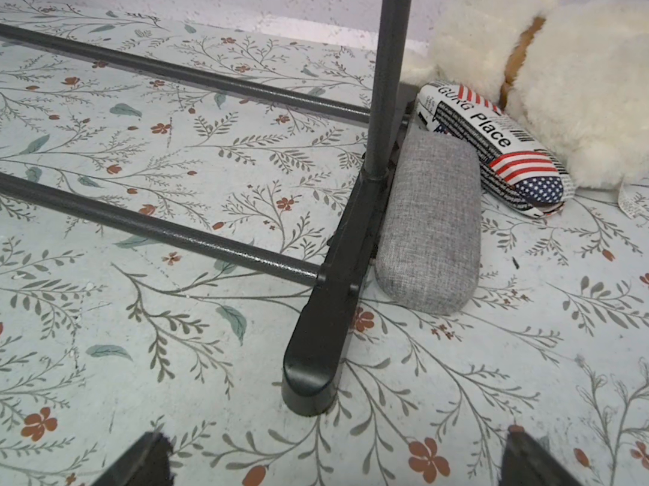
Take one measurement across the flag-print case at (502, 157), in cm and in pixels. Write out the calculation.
Physical size ≈ 15.4 cm
Endpoints: (425, 86), (557, 208)
Apparent size = √((557 - 425)² + (208 - 86)²) = 180 px
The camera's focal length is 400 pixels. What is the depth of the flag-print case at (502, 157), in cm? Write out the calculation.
Depth = focal length · physical size / apparent size = 400 · 15.4 / 180 = 34.2 cm
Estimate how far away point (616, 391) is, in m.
0.22
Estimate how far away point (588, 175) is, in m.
0.30
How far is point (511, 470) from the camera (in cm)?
9.0
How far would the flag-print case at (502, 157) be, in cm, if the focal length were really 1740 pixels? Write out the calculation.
Depth = focal length · physical size / apparent size = 1740 · 15.4 / 180 = 148.9 cm
